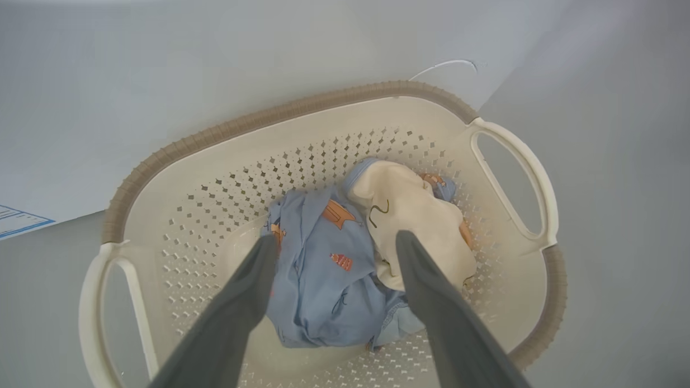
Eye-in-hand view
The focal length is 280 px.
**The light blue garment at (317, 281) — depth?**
0.216 metres

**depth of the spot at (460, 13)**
0.195 metres

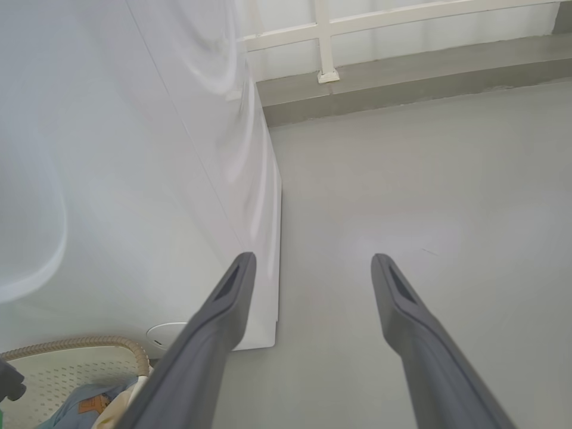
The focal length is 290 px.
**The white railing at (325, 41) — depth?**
0.840 metres

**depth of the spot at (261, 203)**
0.461 metres

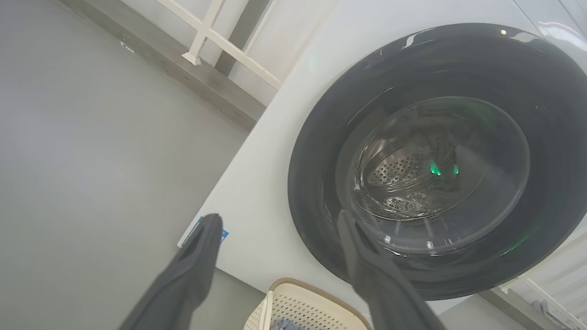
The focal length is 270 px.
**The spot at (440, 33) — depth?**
0.328 metres

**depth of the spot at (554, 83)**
0.339 metres

